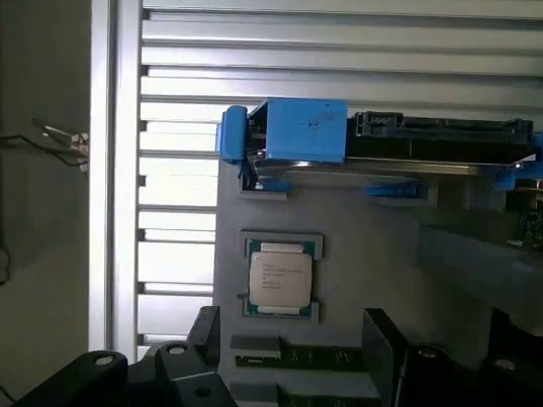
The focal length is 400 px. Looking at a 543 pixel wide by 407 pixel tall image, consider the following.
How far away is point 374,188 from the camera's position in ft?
0.920

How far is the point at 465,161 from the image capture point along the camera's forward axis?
137mm

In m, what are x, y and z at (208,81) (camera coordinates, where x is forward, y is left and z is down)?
(0.288, 0.046, -0.089)

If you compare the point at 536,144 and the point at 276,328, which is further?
the point at 276,328

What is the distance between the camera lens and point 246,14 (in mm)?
286

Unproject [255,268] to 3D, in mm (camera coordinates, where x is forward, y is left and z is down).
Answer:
(272, 11, 44)

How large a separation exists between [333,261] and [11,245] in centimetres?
114.2

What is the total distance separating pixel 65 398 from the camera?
0.076 metres

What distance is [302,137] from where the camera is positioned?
0.422ft

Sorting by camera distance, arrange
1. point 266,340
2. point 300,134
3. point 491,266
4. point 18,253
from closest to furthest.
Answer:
point 300,134
point 491,266
point 266,340
point 18,253

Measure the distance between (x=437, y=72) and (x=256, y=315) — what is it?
8.49 inches

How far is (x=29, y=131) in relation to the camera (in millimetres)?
1070

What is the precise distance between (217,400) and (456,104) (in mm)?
279

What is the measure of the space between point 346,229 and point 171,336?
15.2 centimetres

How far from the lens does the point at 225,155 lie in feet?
0.412

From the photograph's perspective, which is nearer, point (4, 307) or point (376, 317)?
point (376, 317)

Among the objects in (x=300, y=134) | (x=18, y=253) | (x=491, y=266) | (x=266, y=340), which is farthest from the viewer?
(x=18, y=253)

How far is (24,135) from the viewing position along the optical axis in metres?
1.072

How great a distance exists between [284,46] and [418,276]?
0.191 metres

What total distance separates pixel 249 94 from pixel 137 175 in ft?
0.332

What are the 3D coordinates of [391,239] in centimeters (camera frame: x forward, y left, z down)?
(28.6, -8.5, 2.6)

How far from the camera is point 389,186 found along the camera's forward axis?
27.1 centimetres
